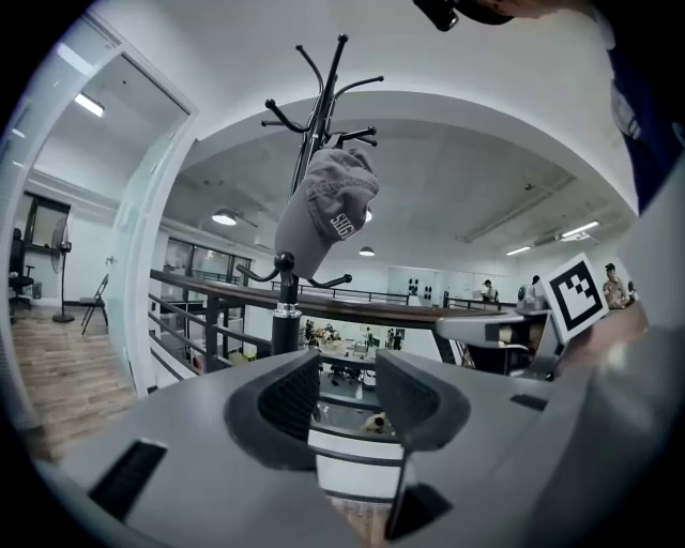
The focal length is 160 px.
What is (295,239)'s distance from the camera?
9.52 inches

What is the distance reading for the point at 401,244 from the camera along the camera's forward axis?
546.4 centimetres

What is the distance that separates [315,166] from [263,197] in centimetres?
427.1

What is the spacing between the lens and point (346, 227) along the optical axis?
0.241 meters

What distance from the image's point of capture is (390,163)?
2.527 m

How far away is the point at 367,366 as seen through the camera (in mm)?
541

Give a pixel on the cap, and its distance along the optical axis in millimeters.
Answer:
[326,215], 228 millimeters

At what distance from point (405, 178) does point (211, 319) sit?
3.599m

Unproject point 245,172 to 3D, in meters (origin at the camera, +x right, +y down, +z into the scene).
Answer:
(-2.026, -2.055, 2.689)

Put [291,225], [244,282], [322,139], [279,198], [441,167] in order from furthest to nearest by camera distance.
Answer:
[244,282] > [279,198] > [441,167] > [322,139] > [291,225]

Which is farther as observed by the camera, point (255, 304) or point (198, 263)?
point (198, 263)

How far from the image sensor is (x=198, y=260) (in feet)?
12.271

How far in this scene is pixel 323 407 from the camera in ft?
12.720

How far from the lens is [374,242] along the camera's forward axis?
561.2cm

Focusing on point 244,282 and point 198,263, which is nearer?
point 198,263

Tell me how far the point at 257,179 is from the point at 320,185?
3759mm

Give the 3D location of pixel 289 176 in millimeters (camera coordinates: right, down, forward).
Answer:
(-1120, -1970, 2894)

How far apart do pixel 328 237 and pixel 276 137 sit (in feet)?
9.429
